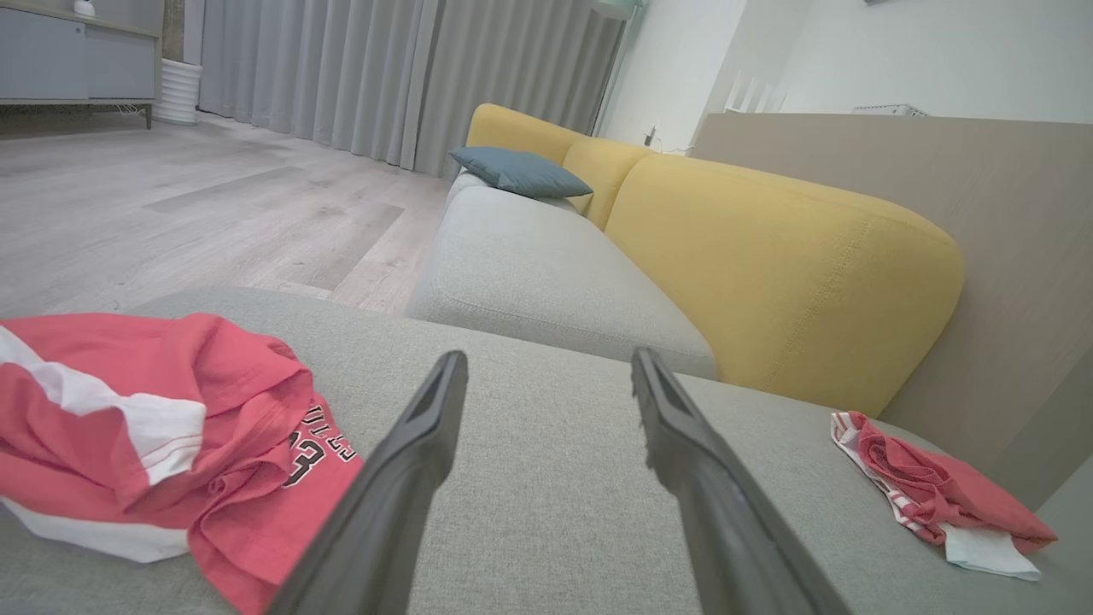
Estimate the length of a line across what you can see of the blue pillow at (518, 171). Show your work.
Real size ≈ 64.4 cm
Edges: (450, 152), (590, 192)
Size in the image = sqrt((590 - 450)^2 + (192 - 152)^2) = 146 px
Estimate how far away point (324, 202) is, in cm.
196.5
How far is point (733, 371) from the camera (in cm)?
78.7
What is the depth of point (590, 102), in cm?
348.7
